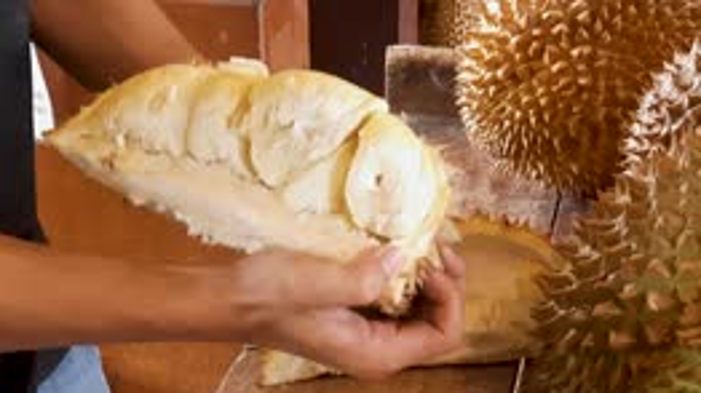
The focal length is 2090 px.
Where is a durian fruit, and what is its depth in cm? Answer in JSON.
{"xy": [266, 161], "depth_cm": 123.0}
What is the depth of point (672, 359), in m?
1.224
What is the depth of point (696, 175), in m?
1.230
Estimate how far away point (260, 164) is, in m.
1.232
